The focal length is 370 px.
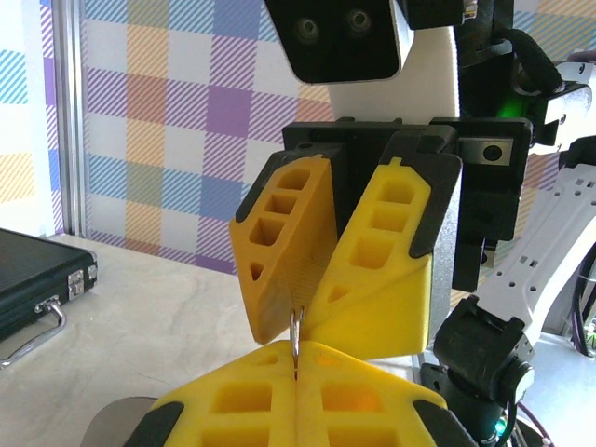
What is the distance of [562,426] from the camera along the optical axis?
1.469ft

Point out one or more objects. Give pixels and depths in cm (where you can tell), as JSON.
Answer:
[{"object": "thin metal keyring", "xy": [295, 330]}, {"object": "black case", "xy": [37, 279], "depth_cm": 46.8}]

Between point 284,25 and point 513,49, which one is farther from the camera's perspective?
point 513,49

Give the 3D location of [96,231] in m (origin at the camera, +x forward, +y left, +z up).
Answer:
(0.839, 0.453, -0.015)

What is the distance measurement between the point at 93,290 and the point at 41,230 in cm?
29.2

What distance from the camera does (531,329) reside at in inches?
13.66

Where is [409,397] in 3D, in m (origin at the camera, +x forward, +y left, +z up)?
(0.065, -0.021, -0.031)

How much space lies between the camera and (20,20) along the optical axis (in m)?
0.63

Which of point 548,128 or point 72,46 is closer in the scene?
point 548,128

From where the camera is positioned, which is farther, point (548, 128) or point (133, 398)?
point (133, 398)

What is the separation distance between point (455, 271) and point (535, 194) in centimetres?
60.8

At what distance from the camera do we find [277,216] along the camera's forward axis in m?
0.12

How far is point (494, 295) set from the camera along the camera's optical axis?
0.37 m

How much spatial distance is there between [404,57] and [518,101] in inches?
5.07

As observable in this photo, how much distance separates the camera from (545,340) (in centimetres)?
63.4

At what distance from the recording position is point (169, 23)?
0.68 metres

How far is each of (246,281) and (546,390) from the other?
1.920 ft

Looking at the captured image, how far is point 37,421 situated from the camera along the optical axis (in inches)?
13.77
